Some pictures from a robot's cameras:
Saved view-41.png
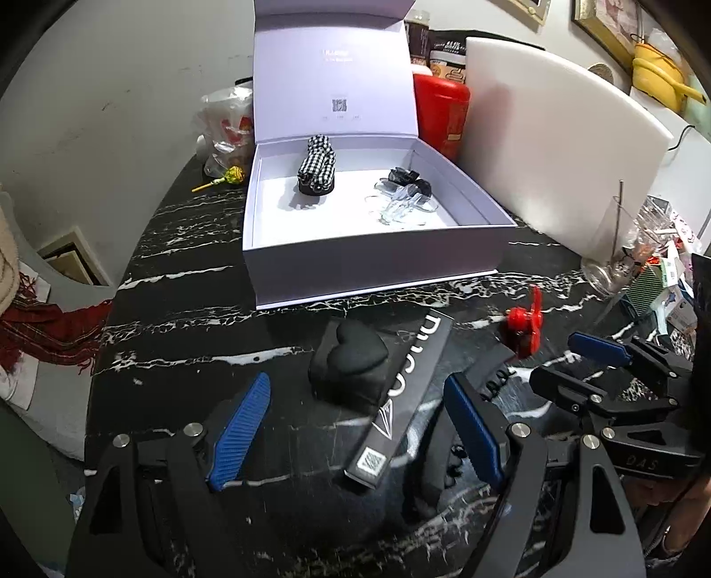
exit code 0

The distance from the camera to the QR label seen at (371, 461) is 12 centimetres.
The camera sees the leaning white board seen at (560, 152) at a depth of 23 centimetres.
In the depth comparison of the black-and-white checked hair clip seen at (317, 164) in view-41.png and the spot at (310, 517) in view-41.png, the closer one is the spot at (310, 517) in view-41.png.
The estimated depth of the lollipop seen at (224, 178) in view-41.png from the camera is 32 centimetres.
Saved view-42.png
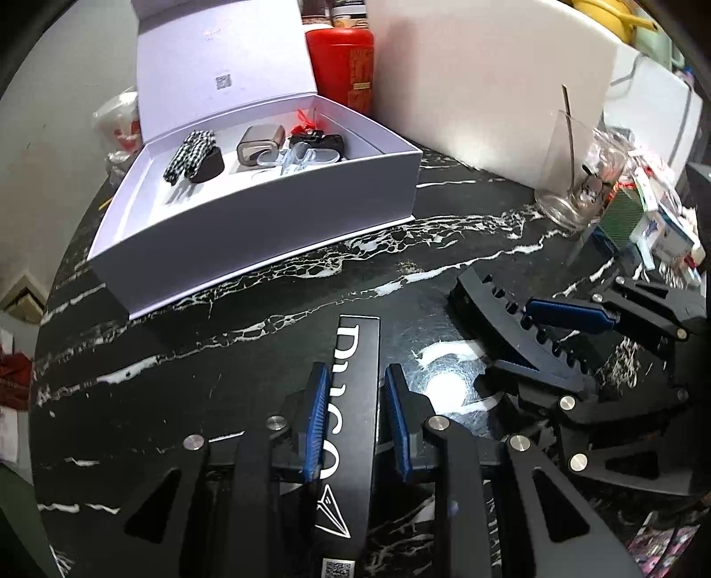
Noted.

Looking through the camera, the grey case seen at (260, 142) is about 23 centimetres away.
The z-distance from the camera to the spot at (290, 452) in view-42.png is 7 centimetres.
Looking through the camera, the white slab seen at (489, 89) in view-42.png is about 20 centimetres away.
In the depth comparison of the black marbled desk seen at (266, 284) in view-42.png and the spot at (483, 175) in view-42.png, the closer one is the black marbled desk seen at (266, 284) in view-42.png.
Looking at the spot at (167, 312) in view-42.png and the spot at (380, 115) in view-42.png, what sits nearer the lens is the spot at (167, 312) in view-42.png.
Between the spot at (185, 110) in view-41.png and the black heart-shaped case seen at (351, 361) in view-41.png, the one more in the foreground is the black heart-shaped case seen at (351, 361) in view-41.png.
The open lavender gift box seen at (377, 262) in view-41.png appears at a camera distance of 20 centimetres.
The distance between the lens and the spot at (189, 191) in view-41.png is 33 centimetres.
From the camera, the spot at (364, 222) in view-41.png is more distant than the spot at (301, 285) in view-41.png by 8 centimetres.
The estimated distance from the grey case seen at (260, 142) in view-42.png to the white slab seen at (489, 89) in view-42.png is 25 centimetres.
